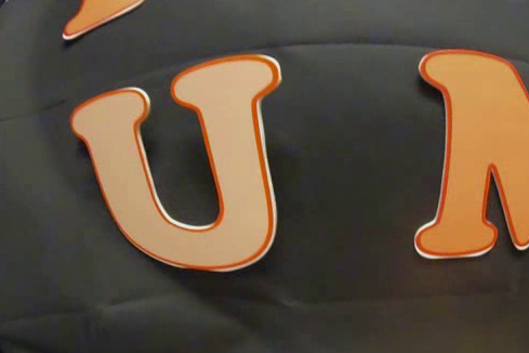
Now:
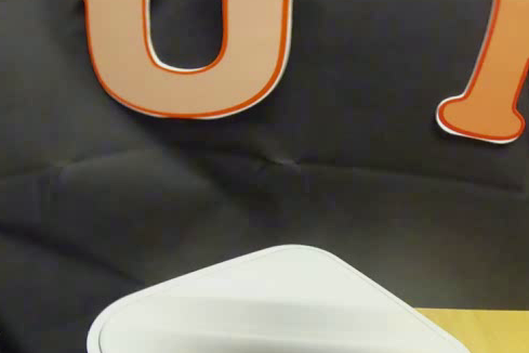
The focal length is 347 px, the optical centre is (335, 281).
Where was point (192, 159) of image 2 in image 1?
[214, 302]
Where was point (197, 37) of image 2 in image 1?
[196, 192]
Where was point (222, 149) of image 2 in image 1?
[239, 295]
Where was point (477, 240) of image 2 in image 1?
[480, 338]
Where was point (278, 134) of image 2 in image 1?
[283, 281]
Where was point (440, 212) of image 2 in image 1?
[439, 322]
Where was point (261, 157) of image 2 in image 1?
[272, 301]
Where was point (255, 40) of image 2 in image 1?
[246, 203]
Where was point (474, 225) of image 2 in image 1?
[473, 326]
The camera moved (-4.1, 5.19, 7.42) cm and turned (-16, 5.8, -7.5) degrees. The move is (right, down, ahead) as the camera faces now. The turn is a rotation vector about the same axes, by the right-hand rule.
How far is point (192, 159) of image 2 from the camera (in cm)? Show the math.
In image 1: (214, 302)
Lens distortion: too large to triangulate
Depth by eye ≈ 39.4 cm
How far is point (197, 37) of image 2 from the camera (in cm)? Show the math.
In image 1: (196, 192)
Lens distortion: too large to triangulate
Depth by eye ≈ 26.7 cm
